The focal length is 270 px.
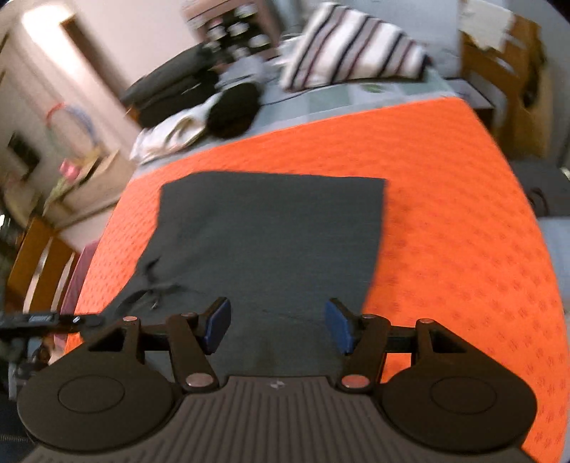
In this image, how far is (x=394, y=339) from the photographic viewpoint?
0.084 m

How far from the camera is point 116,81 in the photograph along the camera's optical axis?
2398 millimetres

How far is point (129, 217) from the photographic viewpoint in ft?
1.713

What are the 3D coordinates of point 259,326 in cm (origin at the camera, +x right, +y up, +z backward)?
(-2.0, -8.6, -25.5)

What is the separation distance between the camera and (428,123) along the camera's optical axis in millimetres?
339

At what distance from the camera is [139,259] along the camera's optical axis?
393 mm

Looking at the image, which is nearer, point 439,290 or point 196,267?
point 439,290

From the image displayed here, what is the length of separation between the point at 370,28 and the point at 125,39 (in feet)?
3.748

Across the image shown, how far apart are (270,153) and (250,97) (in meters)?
0.167

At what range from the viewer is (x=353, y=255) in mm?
254

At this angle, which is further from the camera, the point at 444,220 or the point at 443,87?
the point at 443,87

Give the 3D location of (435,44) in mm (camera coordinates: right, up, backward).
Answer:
(641, 808, -723)

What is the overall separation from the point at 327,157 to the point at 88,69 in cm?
301.1

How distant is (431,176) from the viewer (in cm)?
29.1

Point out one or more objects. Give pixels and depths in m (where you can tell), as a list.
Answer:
- wooden chair (32,256)
- striped white garment (353,50): 0.414 m
- orange patterned cover (456,214): 0.253 m
- dark grey garment (264,242): 0.306 m
- drawstring (153,285): 0.340 m

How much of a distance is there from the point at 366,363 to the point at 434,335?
3.4cm

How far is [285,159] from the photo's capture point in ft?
1.352

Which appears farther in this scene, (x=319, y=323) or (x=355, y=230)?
(x=355, y=230)
